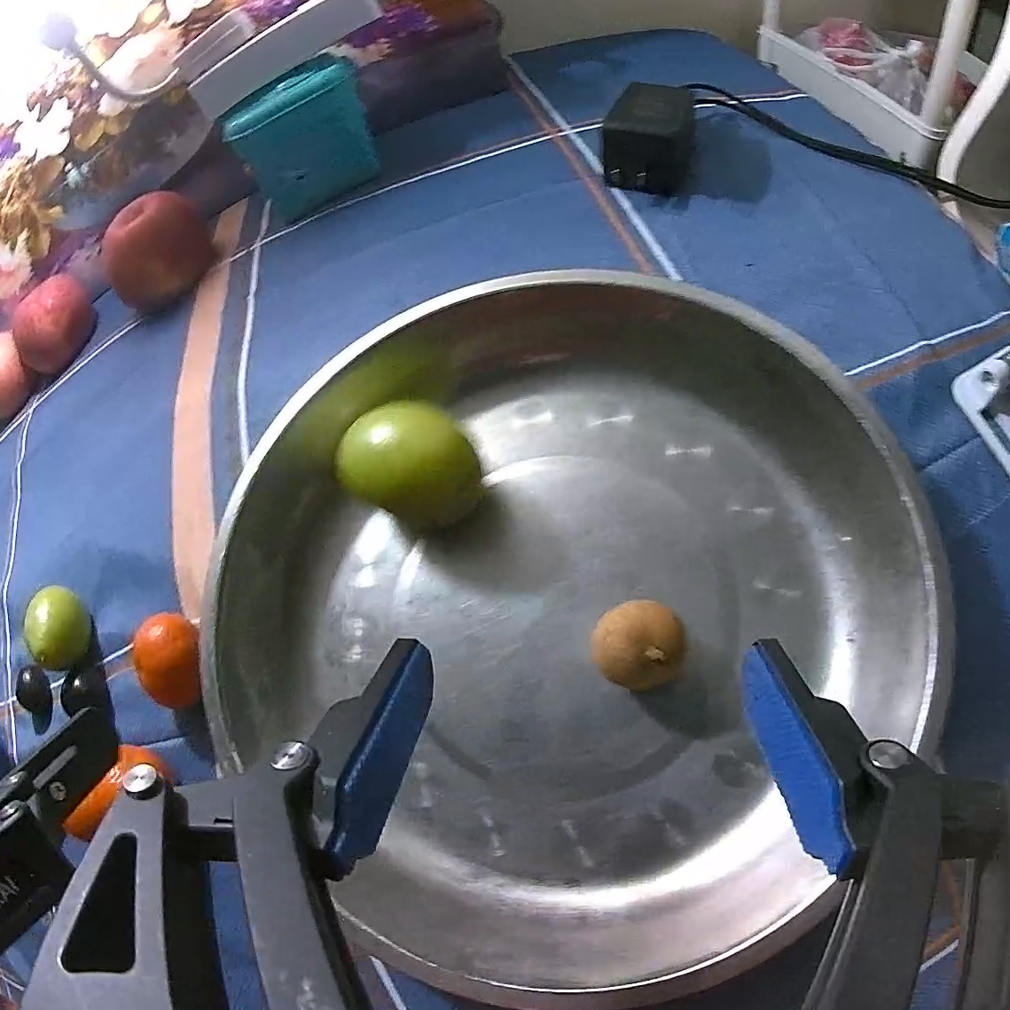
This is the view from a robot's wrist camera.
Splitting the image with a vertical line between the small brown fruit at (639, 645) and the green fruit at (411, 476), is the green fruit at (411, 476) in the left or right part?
left
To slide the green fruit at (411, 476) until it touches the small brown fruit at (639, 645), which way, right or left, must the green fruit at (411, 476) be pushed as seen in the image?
right
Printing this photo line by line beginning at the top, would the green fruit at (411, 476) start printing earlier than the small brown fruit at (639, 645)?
yes
